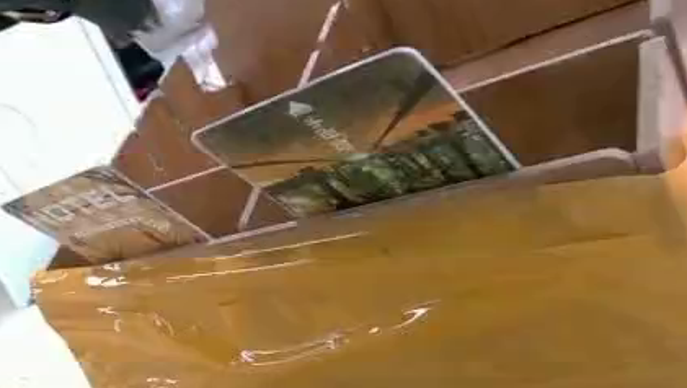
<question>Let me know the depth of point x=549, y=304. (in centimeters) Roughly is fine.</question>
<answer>14 cm</answer>
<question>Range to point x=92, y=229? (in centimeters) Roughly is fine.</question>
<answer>19 cm</answer>
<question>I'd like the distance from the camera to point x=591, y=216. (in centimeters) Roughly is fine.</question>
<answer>13 cm</answer>
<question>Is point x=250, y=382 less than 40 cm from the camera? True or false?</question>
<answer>true</answer>
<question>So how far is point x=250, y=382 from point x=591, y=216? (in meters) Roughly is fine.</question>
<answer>0.11 m</answer>
